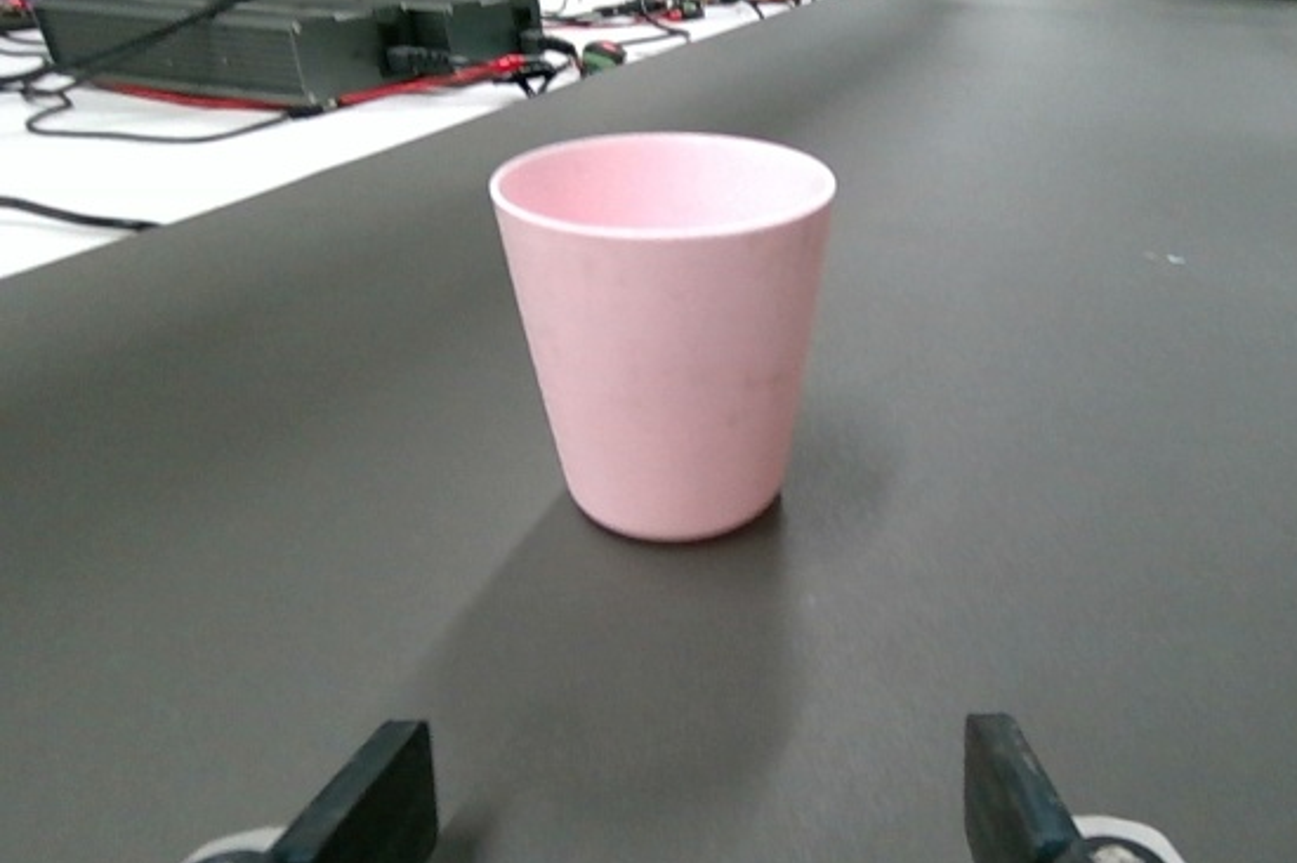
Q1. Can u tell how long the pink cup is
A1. 103 millimetres

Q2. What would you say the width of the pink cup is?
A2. 63 millimetres

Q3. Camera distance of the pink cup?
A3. 175 millimetres

